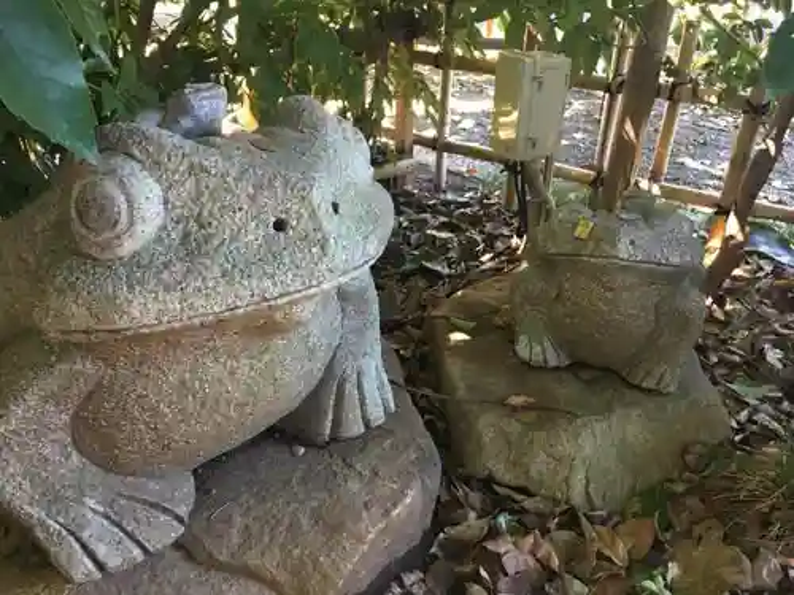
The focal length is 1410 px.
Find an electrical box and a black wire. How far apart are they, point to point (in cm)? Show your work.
Electrical box: at (529, 103), depth ≈ 327.6 cm
Black wire: at (523, 202), depth ≈ 361.7 cm
Difference in the image plane ≈ 20.6 cm
Depth difference = 361.7 − 327.6 = 34.1 cm
Straight-line distance = √(difference in the image plane² + depth difference²) = √(20.6² + 34.1²) = 39.8 cm
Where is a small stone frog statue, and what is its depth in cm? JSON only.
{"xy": [612, 291], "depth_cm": 280.1}
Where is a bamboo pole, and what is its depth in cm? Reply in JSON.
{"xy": [582, 81], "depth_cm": 380.8}
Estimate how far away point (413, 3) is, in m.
3.463
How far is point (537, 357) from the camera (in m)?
2.923
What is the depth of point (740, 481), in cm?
282.3
